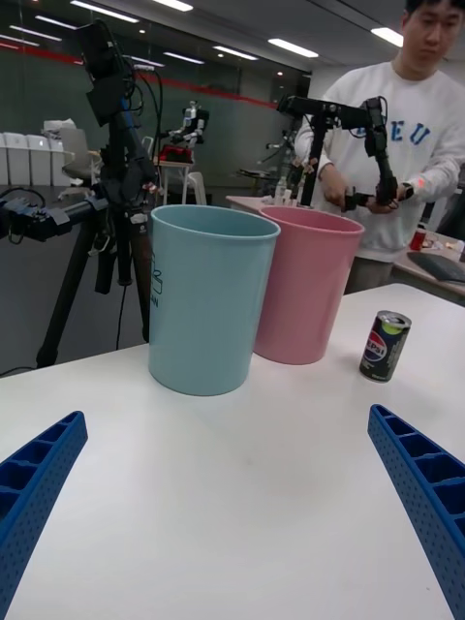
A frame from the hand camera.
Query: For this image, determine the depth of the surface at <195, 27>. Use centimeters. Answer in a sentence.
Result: The estimated depth of the surface at <195, 27> from the camera is 445.7 centimeters.
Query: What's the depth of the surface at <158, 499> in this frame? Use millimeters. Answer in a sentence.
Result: The range from the camera to the surface at <158, 499> is 343 millimeters.
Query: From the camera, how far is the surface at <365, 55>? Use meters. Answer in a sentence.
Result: Measured from the camera, the surface at <365, 55> is 4.686 meters away.
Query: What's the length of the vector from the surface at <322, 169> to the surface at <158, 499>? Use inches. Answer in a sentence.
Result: A straight line from the surface at <322, 169> to the surface at <158, 499> would be 43.4 inches long.
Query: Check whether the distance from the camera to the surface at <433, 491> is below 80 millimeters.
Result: Nope
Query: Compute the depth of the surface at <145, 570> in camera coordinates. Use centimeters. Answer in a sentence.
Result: From the viewpoint of this photo, the surface at <145, 570> is 28.6 centimeters away.
